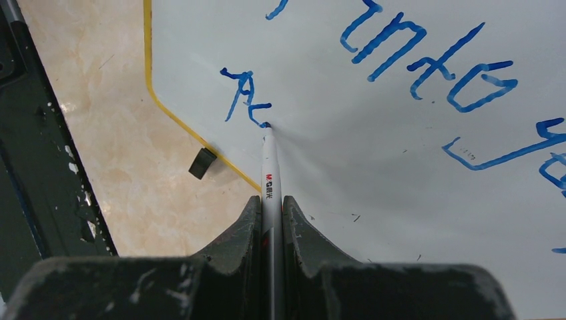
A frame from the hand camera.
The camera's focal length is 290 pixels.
viewer distance to the spot at pixel (x=509, y=210) ... 13 cm
the spot at pixel (x=540, y=93) distance to camera ... 10 cm
dist the spot at pixel (x=296, y=111) to the spot at pixel (x=509, y=210) ... 11 cm
the spot at pixel (x=522, y=56) camera range ... 9 cm
